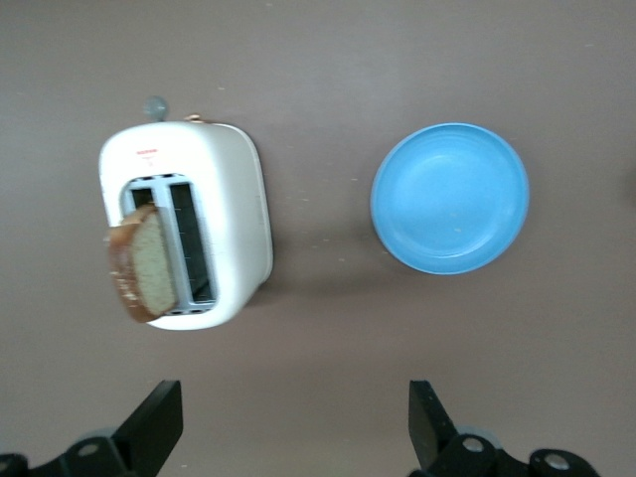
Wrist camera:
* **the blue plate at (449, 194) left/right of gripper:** Right
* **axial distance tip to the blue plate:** 361 mm
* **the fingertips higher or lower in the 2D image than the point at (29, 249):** Lower
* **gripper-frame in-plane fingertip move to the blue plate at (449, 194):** 182 mm to the right, then 96 mm up
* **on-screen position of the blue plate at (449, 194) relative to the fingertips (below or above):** Above
